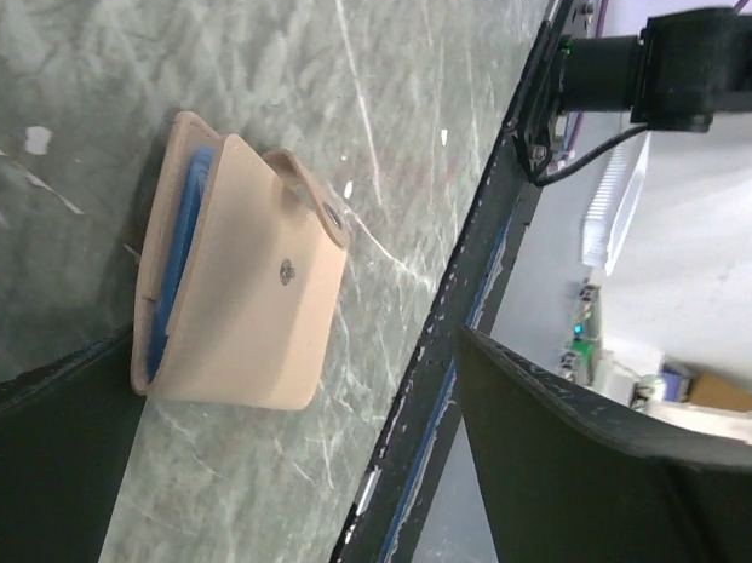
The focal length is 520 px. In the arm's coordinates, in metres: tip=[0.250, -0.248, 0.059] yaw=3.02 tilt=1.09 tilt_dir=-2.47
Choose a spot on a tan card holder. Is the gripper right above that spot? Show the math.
Tan card holder: pixel (263, 271)
Where the gripper would land: (248, 322)
Gap right in the image ≈ 0.009 m
Gap up in the image ≈ 0.015 m
Image right, in the arm's axes = (cos(yaw), sin(yaw)) = (cos(3.02), sin(3.02)) = (-0.993, 0.121)
Image up, in the arm's axes = (-sin(yaw), cos(yaw)) = (-0.121, -0.993)
Move = gap right * image right + gap up * image up = 0.009 * (-0.993, 0.121) + 0.015 * (-0.121, -0.993) = (-0.011, -0.014) m
Target = tip + move = (0.250, -0.248) + (-0.011, -0.014) = (0.239, -0.262) m
Length of the move = sqrt((-0.011)^2 + (-0.014)^2) = 0.018 m
Lined up (within 0.02 m)? 0.018 < 0.02, so yes
